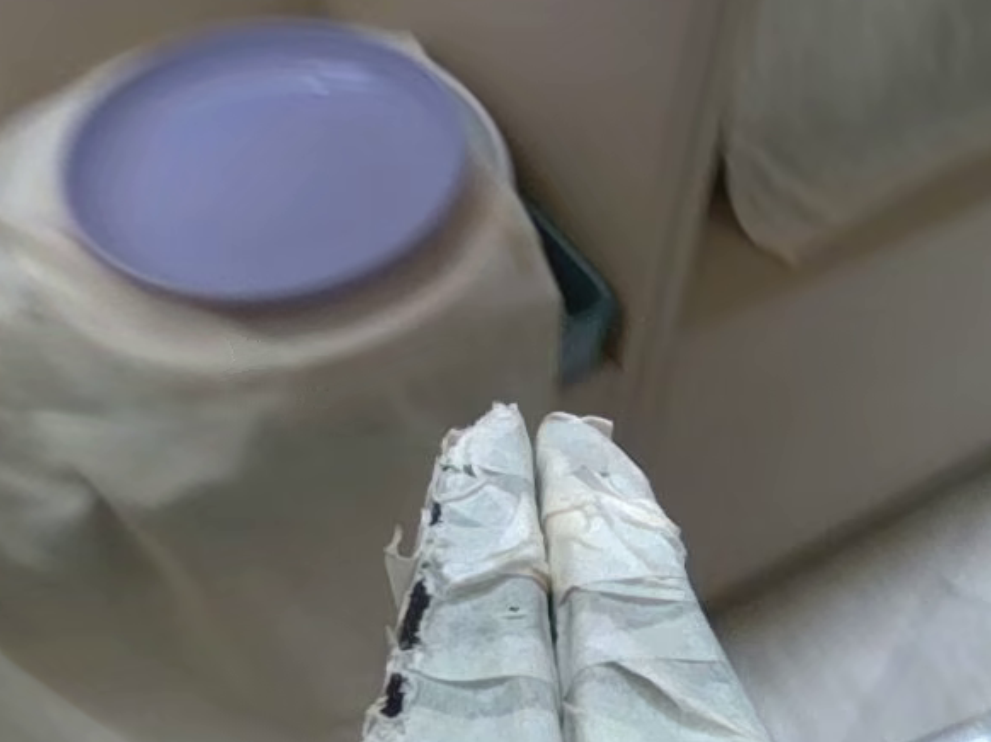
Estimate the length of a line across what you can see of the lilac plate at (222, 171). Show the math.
Real span ≈ 19.4 cm
Edges: (66, 203), (462, 124)
Span in the image = √((462 - 66)² + (203 - 124)²) = 404 px
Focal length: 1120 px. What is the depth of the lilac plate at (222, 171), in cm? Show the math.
Depth = focal length · real span / span in the image = 1120 · 19.4 / 404 = 53.8 cm
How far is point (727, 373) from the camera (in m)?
0.64
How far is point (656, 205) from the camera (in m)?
0.50
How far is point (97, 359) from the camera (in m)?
0.49
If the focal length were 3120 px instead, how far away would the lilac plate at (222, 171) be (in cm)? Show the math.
Depth = focal length · real span / span in the image = 3120 · 19.4 / 404 = 149.8 cm
